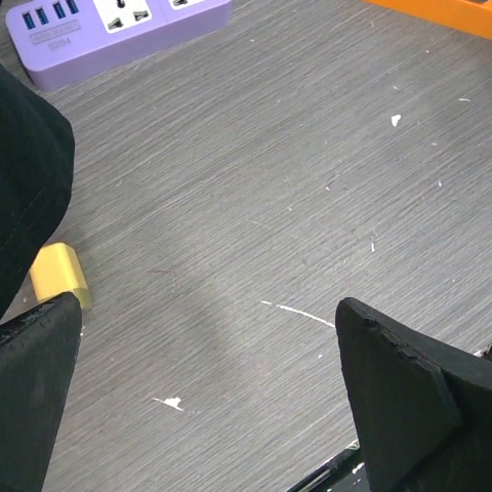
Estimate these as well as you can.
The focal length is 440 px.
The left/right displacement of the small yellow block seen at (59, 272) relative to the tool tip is 9.3 centimeters left.
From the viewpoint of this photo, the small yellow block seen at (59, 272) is 27.6 centimeters away.
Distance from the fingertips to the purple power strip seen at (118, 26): 24.1 centimeters.
